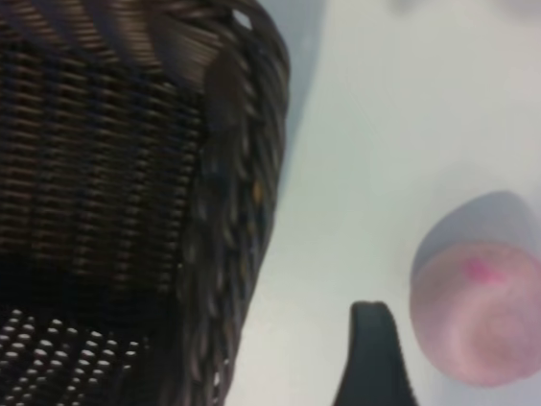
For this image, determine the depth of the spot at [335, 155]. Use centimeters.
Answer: 26 cm.
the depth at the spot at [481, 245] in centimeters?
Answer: 25 cm.
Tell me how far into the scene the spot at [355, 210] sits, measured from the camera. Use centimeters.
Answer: 26 cm.
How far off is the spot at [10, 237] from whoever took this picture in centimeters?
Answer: 24 cm.
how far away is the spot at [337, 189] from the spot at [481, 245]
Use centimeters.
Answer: 8 cm.
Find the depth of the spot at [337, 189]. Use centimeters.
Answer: 26 cm.
